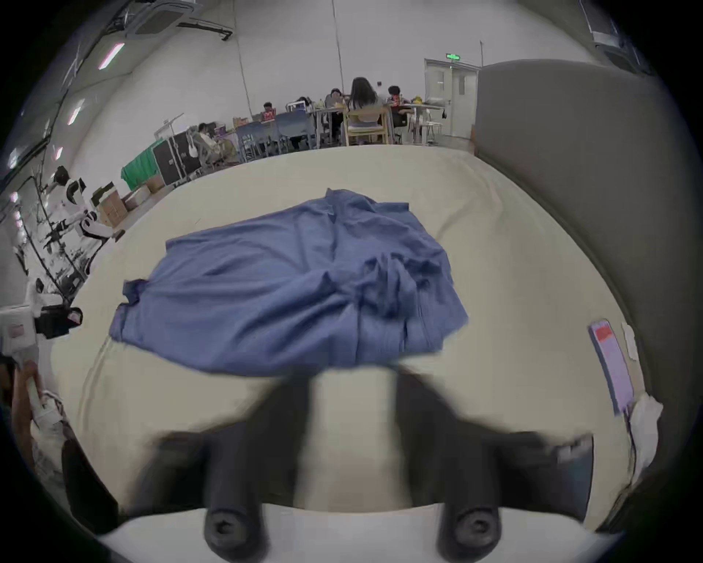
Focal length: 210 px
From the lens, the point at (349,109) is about 194.6 centimetres away.
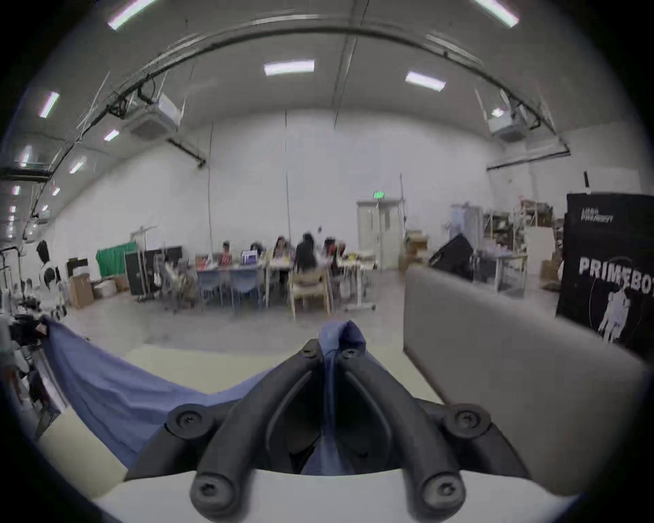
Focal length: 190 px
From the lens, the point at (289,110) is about 510.1 centimetres away.
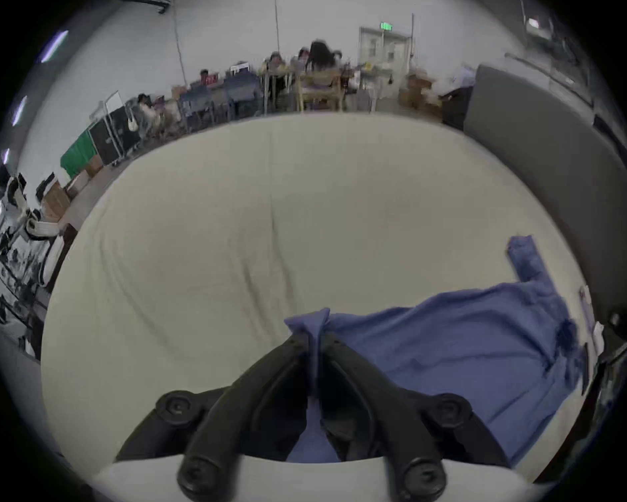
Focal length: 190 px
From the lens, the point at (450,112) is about 230.2 centimetres away.
